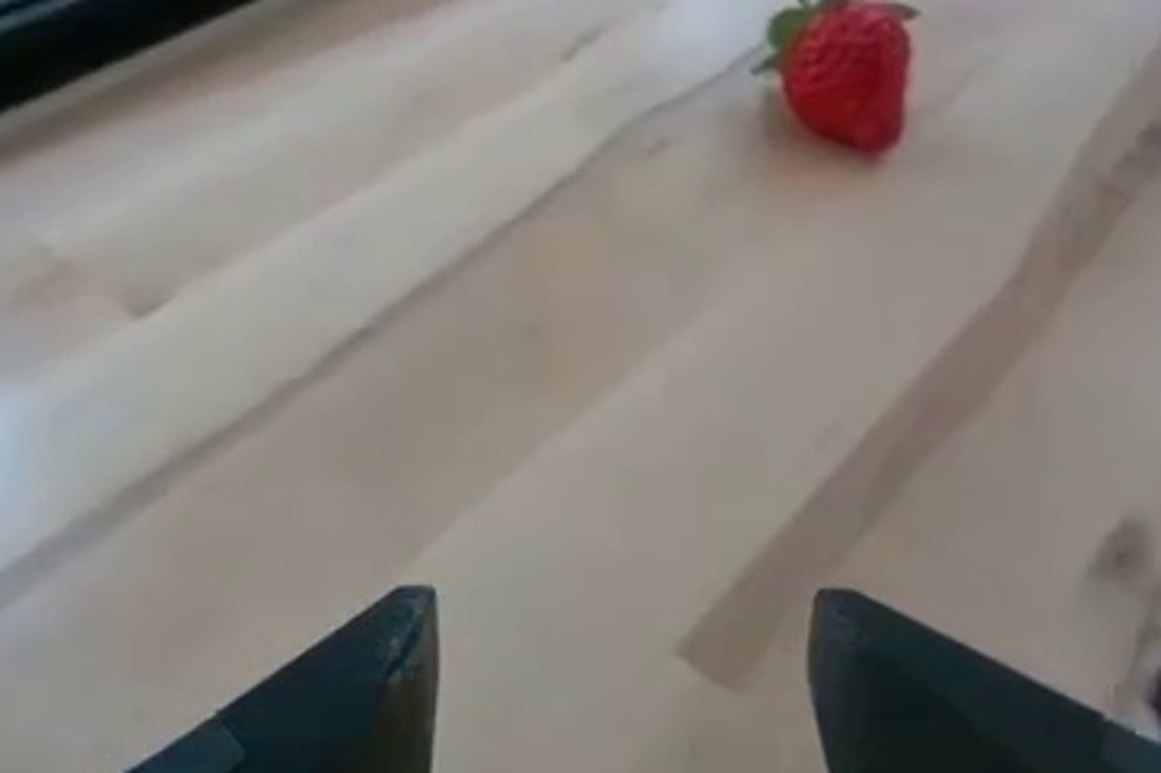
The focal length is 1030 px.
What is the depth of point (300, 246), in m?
0.23
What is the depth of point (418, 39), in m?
0.29
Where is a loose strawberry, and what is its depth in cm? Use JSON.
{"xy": [850, 68], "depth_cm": 24.5}
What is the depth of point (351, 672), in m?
0.08
